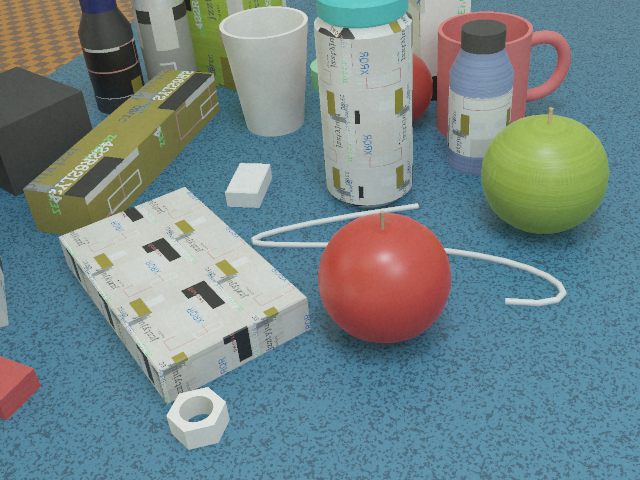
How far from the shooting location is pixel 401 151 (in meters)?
0.51

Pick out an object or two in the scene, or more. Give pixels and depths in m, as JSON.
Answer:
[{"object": "box", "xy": [183, 291], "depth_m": 0.435}, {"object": "bottle", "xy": [109, 53], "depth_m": 0.652}]

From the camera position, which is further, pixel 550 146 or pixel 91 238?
pixel 91 238

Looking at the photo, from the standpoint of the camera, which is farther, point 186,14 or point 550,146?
point 186,14

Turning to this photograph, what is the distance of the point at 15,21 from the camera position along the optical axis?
3.09 meters

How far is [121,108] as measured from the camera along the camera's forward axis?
23.98 inches

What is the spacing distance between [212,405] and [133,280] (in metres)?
0.10

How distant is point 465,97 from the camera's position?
526 millimetres

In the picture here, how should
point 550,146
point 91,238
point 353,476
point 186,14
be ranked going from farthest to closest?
point 186,14, point 91,238, point 550,146, point 353,476

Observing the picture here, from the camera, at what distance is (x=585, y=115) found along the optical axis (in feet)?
2.03

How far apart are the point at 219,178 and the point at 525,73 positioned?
0.24 m

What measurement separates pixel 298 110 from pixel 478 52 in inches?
6.68

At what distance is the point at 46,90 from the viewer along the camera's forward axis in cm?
59.9

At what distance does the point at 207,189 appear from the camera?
1.870ft

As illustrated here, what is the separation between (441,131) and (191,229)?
233mm

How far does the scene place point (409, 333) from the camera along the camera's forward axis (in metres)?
0.40

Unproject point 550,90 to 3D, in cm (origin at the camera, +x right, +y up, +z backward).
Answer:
(18.4, 11.9, -60.8)

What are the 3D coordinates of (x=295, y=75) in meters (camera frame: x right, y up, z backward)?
(-0.019, 0.130, -0.602)
